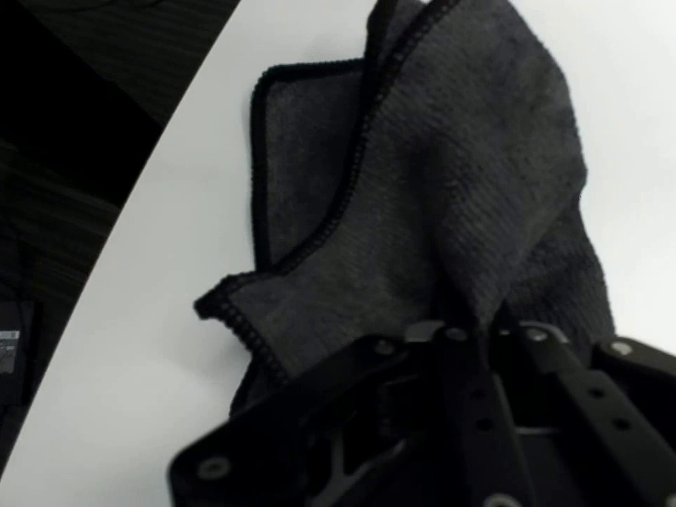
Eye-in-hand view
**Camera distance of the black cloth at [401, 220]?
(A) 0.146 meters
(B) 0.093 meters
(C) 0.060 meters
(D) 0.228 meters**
(A)

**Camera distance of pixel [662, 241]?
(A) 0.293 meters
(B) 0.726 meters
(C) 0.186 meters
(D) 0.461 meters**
(C)

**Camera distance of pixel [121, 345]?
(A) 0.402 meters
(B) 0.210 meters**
(B)

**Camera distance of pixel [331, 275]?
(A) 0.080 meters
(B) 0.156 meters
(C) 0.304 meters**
(B)

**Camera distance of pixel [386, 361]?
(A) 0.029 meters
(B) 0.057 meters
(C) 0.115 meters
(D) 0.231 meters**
(C)

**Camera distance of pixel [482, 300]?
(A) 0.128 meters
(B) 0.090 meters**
(A)

